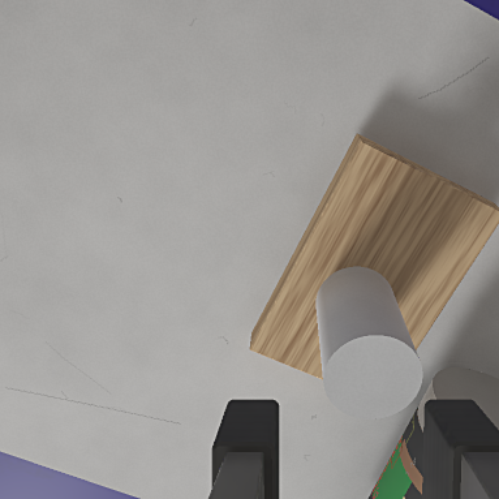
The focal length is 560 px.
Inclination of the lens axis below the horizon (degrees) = 68
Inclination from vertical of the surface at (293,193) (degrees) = 90
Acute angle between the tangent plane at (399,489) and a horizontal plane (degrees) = 75
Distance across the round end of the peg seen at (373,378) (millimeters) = 33
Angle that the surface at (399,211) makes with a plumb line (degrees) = 90
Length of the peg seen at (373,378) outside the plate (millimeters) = 55
